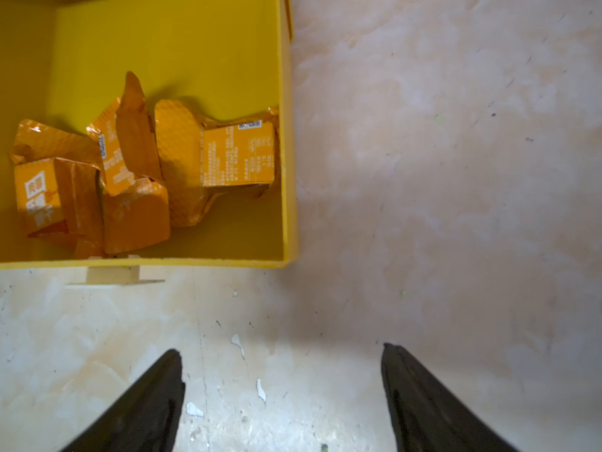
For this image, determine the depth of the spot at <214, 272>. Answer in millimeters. ~154 mm
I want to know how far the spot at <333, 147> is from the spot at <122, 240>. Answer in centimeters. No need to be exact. ~14 cm
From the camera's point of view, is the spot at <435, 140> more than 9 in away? no
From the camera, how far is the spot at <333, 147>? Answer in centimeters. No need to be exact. ~16 cm
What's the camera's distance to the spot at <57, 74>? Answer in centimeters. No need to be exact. ~17 cm
